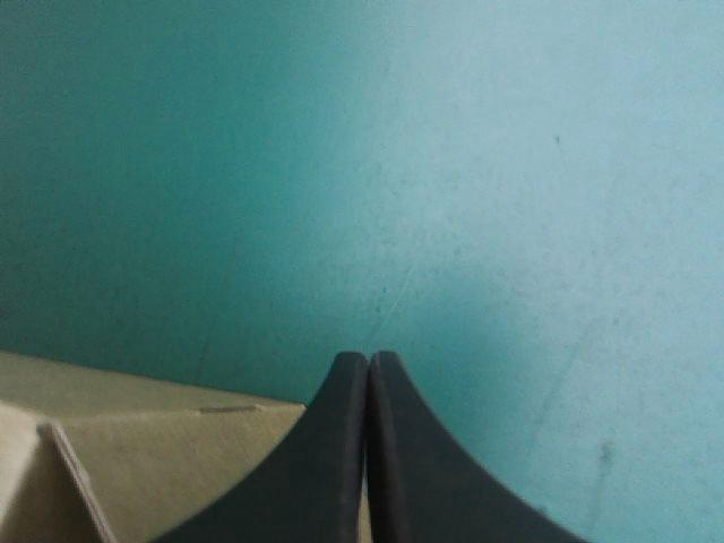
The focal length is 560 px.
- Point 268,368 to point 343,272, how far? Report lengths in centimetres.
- 6.1 centimetres
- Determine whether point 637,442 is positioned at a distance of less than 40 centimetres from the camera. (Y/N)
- Y
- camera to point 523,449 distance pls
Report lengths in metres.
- 0.255 metres
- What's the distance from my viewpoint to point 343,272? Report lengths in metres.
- 0.278 metres
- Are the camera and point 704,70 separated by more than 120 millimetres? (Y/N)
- Y
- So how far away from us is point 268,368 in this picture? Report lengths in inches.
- 11.0 inches
